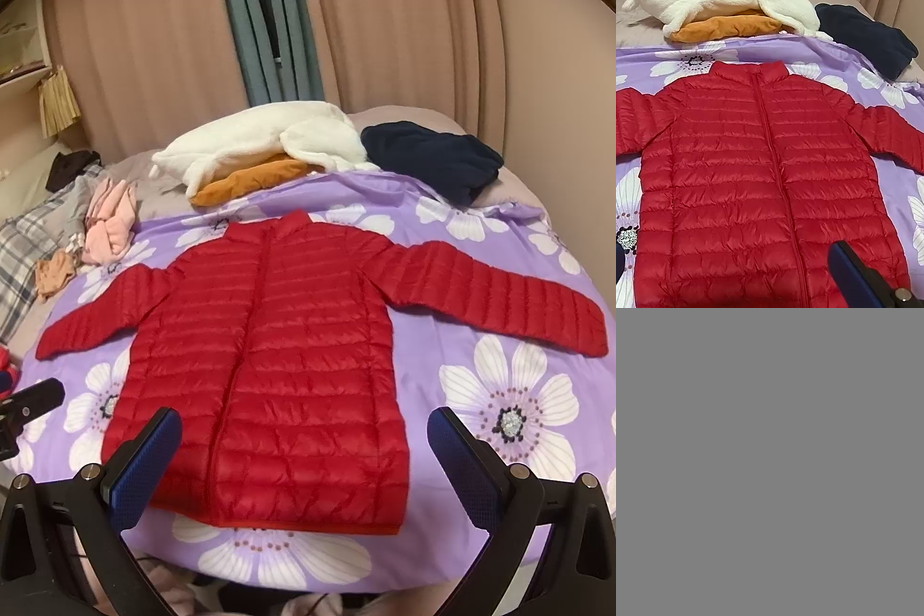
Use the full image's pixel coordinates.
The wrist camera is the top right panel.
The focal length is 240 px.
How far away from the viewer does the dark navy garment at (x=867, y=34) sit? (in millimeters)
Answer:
628 millimeters
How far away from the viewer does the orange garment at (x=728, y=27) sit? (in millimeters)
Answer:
575 millimeters
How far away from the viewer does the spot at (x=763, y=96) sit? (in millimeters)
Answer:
517 millimeters
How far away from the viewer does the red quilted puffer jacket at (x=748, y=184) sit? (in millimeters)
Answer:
348 millimeters
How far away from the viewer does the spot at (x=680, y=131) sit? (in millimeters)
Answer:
401 millimeters
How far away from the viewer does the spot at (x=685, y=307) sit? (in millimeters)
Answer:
227 millimeters
